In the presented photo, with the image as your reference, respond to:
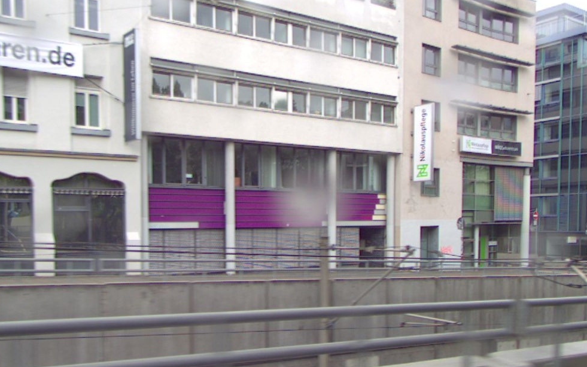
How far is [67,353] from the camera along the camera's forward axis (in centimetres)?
1019

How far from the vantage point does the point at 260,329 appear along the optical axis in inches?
516

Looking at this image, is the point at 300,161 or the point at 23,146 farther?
the point at 300,161

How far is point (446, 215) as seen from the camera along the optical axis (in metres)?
37.1

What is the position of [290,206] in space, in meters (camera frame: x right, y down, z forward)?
(-0.20, 1.10, 29.75)

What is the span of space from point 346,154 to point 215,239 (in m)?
12.6

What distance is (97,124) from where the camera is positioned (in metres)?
22.6

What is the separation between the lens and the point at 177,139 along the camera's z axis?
93.6ft

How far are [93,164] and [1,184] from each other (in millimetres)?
3581

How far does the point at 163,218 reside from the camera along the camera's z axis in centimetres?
2498

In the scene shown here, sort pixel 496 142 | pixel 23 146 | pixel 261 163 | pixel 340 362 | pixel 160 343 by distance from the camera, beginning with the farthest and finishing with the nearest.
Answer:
pixel 496 142 > pixel 261 163 > pixel 23 146 > pixel 340 362 > pixel 160 343

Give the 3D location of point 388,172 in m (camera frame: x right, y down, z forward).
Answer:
(5.09, -0.50, 34.02)

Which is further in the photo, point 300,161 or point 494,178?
point 494,178

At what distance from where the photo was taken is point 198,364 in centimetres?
1234

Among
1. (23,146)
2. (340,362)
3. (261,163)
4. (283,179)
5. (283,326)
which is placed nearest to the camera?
(283,326)

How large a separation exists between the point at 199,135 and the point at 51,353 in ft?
56.6

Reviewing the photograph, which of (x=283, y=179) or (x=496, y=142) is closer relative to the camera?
(x=283, y=179)

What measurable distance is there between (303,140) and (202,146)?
563 cm

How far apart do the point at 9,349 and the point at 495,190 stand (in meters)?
36.7

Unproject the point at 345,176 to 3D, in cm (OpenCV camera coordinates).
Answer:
(301, -31, 3678)

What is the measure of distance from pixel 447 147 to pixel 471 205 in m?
4.71

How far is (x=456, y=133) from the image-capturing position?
37.7 m

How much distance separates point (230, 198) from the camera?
87.9 ft
